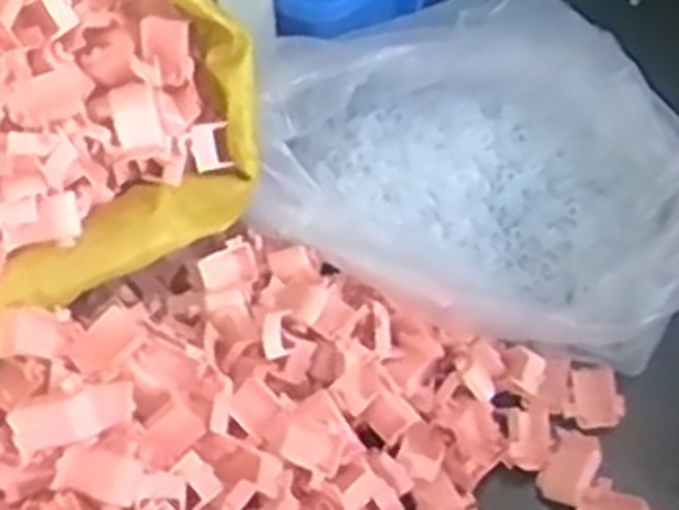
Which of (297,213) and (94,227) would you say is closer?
(94,227)

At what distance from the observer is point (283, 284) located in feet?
1.788

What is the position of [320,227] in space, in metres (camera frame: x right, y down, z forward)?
(-0.009, -0.013, 0.548)

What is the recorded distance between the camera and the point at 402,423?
1.730 feet

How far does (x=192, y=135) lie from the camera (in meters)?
0.497

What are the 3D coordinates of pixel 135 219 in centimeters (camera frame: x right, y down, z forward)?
(-9.0, -1.5, 49.1)

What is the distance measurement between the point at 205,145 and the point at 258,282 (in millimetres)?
79

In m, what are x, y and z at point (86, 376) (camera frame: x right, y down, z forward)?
(-0.107, 0.051, 0.475)

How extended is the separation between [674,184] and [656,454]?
0.470ft

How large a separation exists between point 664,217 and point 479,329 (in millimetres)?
127

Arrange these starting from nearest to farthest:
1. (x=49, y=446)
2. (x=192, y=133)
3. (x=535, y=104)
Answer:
(x=49, y=446), (x=192, y=133), (x=535, y=104)

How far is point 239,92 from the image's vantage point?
19.68 inches

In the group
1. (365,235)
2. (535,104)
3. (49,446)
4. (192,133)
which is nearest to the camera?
(49,446)

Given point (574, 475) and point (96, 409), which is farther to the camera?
point (574, 475)

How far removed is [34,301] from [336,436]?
14.4cm

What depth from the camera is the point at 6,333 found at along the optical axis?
18.33 inches

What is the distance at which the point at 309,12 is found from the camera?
0.588 m

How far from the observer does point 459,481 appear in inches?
21.03

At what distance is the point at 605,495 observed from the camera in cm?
52.7

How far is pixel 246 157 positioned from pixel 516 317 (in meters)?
0.153

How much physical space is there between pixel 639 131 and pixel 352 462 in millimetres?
241

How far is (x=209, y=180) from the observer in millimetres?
504

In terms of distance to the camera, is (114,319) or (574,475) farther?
(574,475)
